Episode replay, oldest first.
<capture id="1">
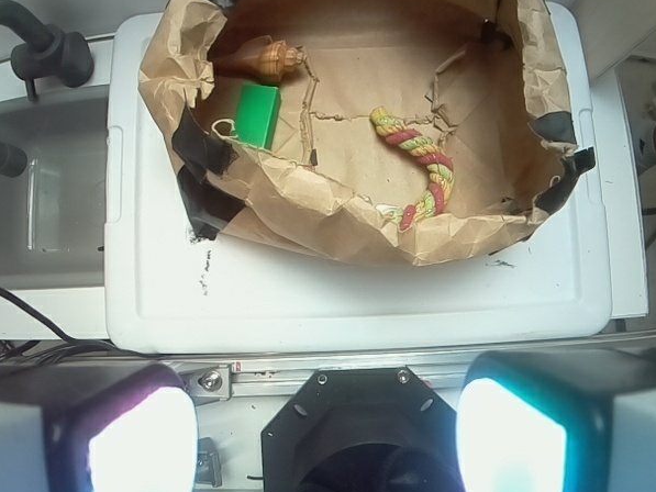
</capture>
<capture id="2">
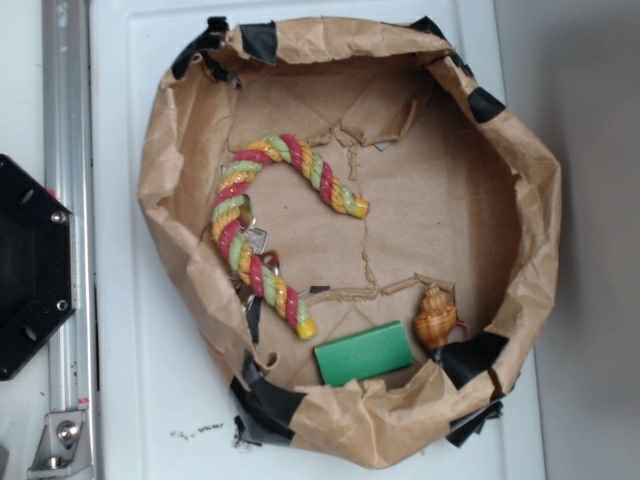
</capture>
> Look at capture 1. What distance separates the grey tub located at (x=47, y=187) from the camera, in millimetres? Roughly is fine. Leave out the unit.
297
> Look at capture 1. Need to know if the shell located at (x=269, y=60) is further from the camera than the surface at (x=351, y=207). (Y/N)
Y
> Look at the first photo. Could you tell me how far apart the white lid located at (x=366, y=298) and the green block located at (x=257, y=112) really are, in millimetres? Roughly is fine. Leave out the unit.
171
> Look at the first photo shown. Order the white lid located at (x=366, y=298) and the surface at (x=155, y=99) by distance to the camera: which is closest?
surface at (x=155, y=99)
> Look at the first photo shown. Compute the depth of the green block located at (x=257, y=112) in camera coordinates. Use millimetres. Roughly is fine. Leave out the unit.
288
